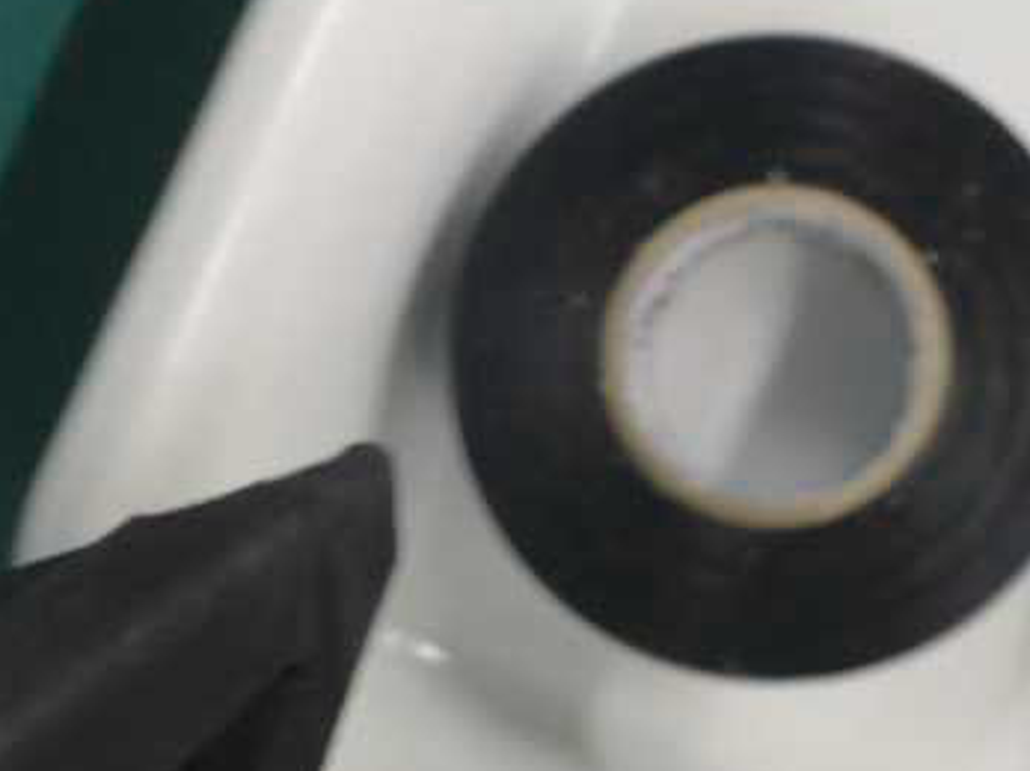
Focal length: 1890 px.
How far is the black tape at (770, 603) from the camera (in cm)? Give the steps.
Actual size ≈ 6.7 cm
Opposite edges: (635, 646), (909, 66)
Apparent size = √((909 - 635)² + (646 - 66)²) = 641 px
Distance from the camera = focal length × actual size / apparent size = 1890 × 6.7 / 641 = 19.8 cm
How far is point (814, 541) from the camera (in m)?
0.20
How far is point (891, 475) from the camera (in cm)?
19.7
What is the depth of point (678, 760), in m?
0.21
